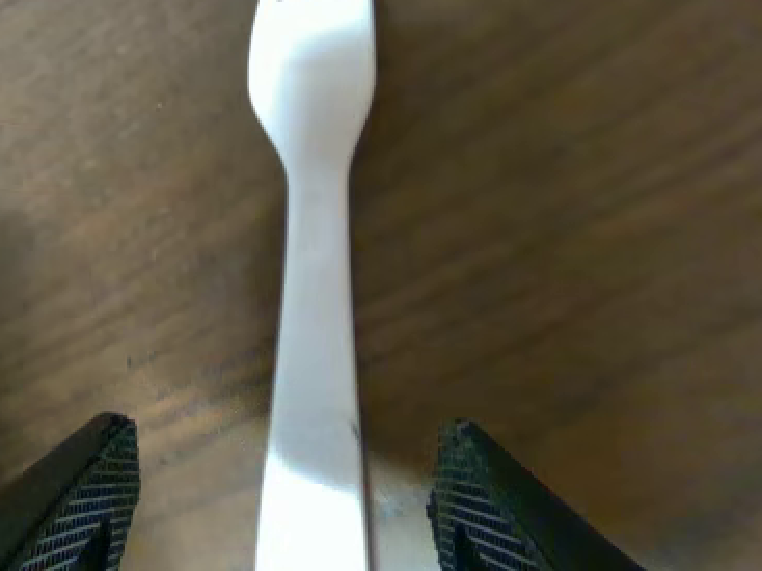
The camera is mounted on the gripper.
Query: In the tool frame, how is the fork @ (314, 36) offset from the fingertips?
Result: 0.6 centimetres to the right, then 4.9 centimetres up, then 6.8 centimetres forward
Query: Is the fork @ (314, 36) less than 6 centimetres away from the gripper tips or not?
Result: no
